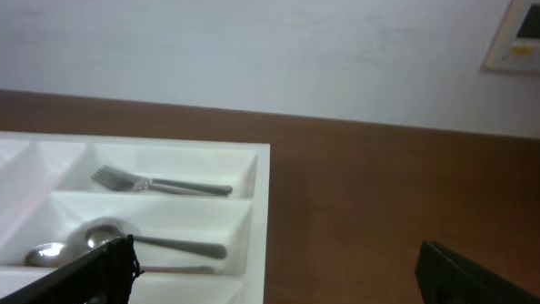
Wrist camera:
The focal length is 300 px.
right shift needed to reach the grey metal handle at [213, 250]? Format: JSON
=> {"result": false}
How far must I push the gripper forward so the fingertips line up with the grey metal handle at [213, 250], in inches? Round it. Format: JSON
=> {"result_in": 7}
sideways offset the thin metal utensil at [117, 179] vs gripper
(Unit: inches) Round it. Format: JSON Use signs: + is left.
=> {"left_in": 9}
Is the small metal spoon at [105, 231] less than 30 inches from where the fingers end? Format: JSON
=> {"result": true}
